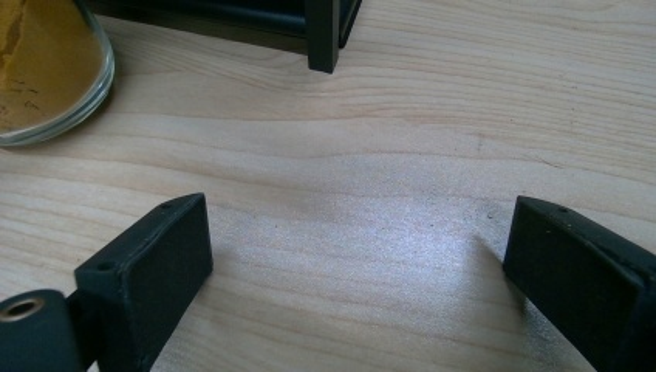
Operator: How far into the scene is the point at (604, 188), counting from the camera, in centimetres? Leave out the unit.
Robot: 14.4
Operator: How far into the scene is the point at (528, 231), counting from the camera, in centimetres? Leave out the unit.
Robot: 9.1
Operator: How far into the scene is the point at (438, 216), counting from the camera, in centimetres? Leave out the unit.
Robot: 14.3
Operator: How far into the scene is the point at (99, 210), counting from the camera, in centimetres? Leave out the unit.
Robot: 15.2
